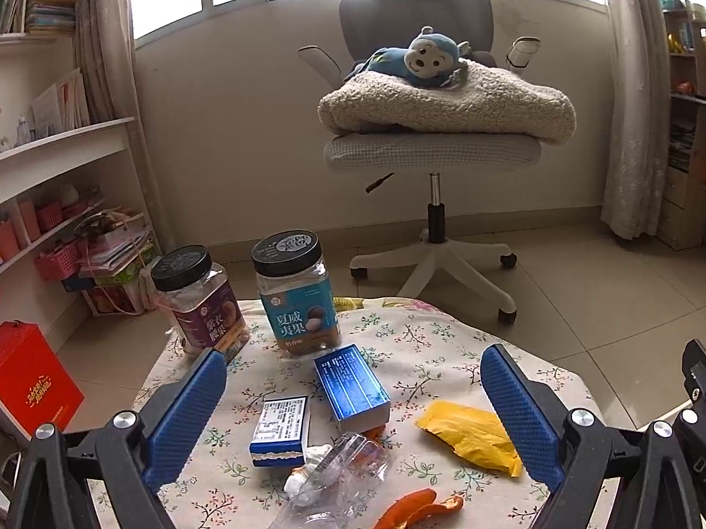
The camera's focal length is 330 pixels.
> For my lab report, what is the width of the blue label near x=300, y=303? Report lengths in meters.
0.090 m
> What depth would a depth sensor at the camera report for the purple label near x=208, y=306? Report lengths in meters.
0.416 m
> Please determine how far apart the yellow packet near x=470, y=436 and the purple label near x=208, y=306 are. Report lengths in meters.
0.364 m
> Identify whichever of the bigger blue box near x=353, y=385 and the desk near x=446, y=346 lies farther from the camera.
The desk
